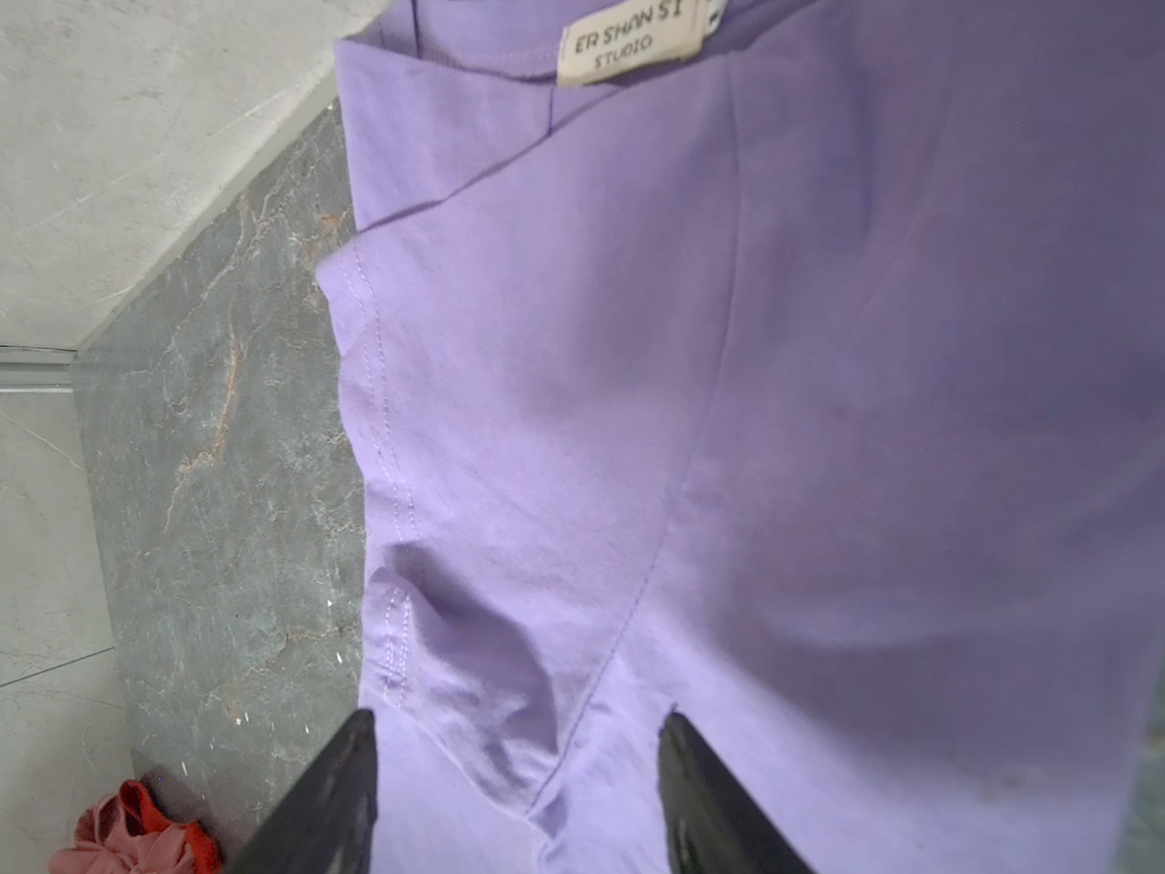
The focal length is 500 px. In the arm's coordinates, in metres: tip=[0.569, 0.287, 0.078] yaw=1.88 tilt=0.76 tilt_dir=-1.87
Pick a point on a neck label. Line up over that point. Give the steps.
Neck label: at (632, 43)
Where the gripper would land: (628, 640)
Gap right in the picture ≈ 0.002 m
Gap up in the picture ≈ 0.138 m
Picture right, in the arm's axes = (cos(yaw), sin(yaw)) = (cos(1.88), sin(1.88)) = (-0.304, 0.953)
Picture up, in the arm's axes = (-sin(yaw), cos(yaw)) = (-0.953, -0.304)
Move = gap right × picture right + gap up × picture up = 0.002 × (-0.304, 0.953) + 0.138 × (-0.953, -0.304) = (-0.132, -0.040) m
Goal = tip + move = (0.569, 0.287) + (-0.132, -0.040) = (0.437, 0.247) m
Distance to move = √((-0.132)² + (-0.040)²) = 0.138 m
Lined up already (within 0.02 m)? 0.138 ≥ 0.02, so no
